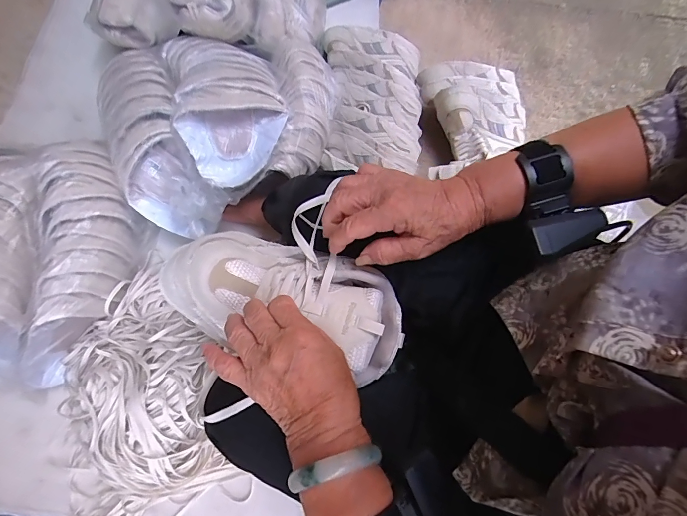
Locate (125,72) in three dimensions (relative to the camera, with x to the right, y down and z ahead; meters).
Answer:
(-0.429, -0.363, 0.726)

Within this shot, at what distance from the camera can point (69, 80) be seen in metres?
0.859

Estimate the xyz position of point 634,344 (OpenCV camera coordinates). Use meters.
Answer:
(0.159, 0.047, 0.202)

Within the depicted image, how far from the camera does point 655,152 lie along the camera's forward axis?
272 mm

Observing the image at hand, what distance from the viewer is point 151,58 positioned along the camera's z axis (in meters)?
0.745

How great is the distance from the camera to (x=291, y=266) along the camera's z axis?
1.185 feet

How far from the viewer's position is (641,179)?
286 mm

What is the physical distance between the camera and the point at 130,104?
2.225 feet

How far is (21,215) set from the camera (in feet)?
2.063

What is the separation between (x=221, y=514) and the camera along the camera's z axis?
2.205 ft

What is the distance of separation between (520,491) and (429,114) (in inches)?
29.42

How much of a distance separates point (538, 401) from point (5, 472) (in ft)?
2.895

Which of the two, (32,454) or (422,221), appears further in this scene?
(32,454)

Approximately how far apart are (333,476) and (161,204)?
2.092ft

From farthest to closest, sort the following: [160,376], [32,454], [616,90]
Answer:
[616,90] > [32,454] > [160,376]

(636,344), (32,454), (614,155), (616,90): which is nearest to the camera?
(636,344)

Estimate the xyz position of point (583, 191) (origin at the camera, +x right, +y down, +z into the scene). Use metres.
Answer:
(0.196, -0.054, 0.302)

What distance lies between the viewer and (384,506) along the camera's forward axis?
0.773ft

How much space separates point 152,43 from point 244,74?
10.38 inches

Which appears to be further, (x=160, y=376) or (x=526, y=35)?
(x=526, y=35)

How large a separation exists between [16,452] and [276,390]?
2.334ft

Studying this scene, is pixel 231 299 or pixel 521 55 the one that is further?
pixel 521 55

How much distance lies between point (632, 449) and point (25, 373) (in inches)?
33.15
